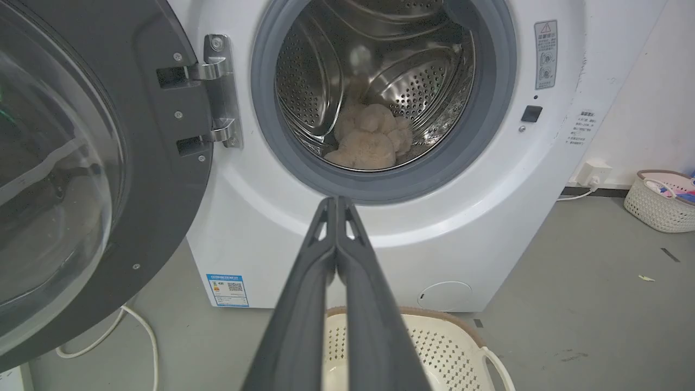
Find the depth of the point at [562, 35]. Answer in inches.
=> 11.7
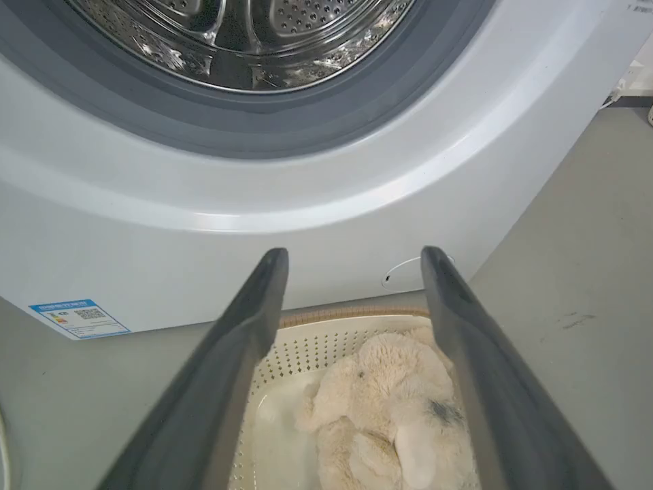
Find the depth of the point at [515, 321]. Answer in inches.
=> 21.4
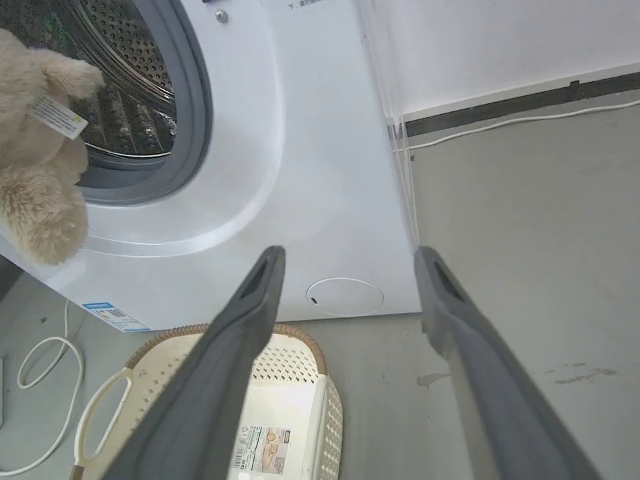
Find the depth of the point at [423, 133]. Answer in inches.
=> 33.0
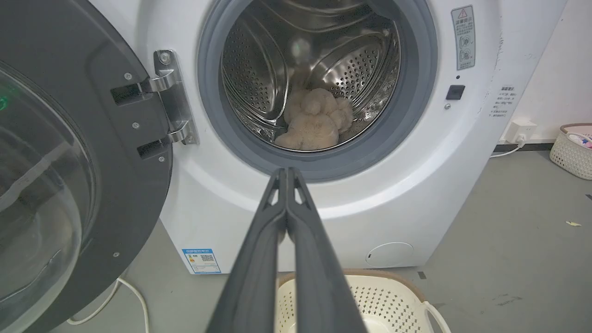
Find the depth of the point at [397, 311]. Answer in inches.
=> 17.7
